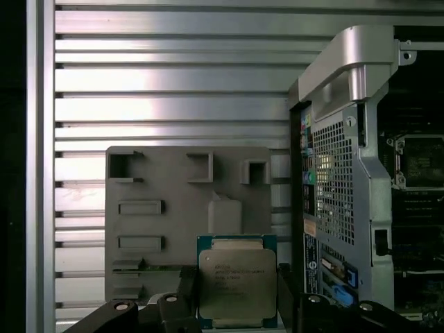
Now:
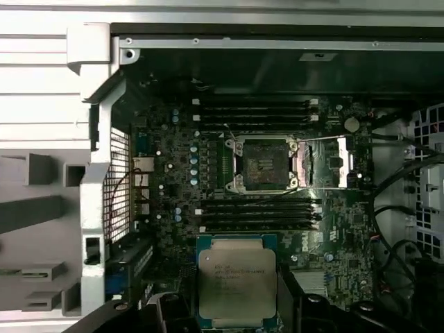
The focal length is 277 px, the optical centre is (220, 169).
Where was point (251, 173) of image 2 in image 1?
[411, 170]
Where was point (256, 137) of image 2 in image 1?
[415, 136]
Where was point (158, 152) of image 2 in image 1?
hidden
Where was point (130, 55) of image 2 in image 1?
[407, 57]
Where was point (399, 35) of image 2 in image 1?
out of view
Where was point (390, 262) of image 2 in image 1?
out of view
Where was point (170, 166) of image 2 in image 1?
hidden
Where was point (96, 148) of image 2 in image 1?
[364, 144]
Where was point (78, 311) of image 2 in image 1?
hidden
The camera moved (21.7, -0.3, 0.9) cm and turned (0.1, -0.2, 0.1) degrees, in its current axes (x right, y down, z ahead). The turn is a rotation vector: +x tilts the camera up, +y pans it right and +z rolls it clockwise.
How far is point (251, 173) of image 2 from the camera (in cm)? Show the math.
Match in image 1: (411, 170)
Lens distortion: small
Without the rotation = (411, 170) rotated by (-0.1, 0.2, -0.1) degrees = (412, 170)
Shift in x = 412 - 251 = 161 px
Pixels from centre = 412 - 220 = 192 px
Depth = (focal length * move right - pixels from centre * move ahead) / shift = (277 * 21.7 - 192 * 0.9) / 161 = (6010.9 - 172.8) / 161 = 5838.1 / 161 = 36.3 cm
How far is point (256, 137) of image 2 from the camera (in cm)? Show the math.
Match in image 1: (415, 136)
Lens distortion: small
Without the rotation = (415, 136) rotated by (-0.1, 0.2, -0.1) degrees = (416, 136)
Shift in x = 416 - 256 = 160 px
Pixels from centre = 416 - 220 = 196 px
Depth = (focal length * move right - pixels from centre * move ahead) / shift = (277 * 21.7 - 196 * 0.9) / 160 = (6010.9 - 176.4) / 160 = 5834.5 / 160 = 36.5 cm
